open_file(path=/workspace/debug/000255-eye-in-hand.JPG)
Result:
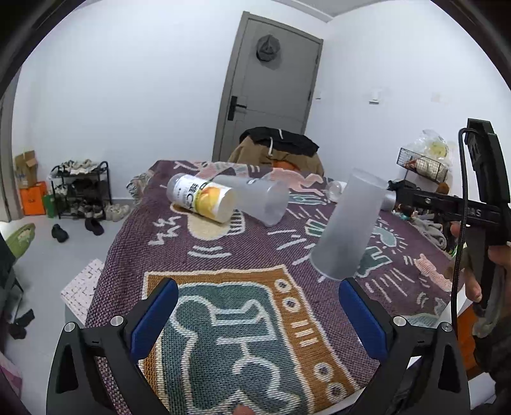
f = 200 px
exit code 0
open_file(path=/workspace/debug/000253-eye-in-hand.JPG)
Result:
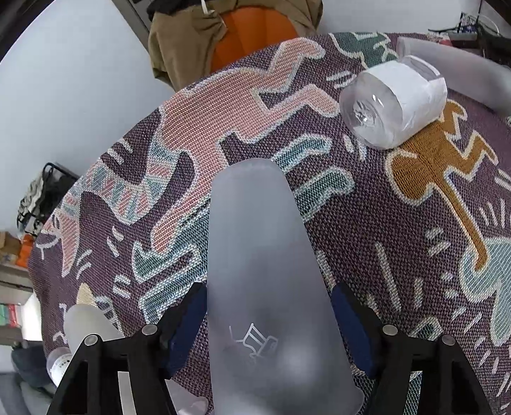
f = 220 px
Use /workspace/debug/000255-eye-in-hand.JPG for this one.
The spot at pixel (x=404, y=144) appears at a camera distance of 84.9 centimetres.
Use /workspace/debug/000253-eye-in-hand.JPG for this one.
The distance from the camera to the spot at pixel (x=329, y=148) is 18.1 centimetres.
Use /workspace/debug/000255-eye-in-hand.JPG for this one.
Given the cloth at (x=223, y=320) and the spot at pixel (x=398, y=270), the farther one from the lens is the spot at pixel (x=398, y=270).
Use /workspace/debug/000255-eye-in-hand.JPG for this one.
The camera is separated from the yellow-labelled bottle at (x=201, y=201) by 31.5 centimetres.
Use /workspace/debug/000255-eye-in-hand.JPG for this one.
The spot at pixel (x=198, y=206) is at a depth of 32.1 centimetres.
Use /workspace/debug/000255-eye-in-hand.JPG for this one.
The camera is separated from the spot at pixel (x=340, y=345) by 16.5 centimetres.
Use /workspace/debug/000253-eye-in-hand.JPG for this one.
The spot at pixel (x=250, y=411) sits 5.8 centimetres from the camera.
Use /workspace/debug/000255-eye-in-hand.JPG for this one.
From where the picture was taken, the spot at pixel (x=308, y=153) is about 115.8 centimetres away.
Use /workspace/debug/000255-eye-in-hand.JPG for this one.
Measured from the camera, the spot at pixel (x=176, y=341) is 14.2 centimetres away.
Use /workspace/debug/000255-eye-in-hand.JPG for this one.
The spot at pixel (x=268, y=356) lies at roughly 14.9 centimetres from the camera.
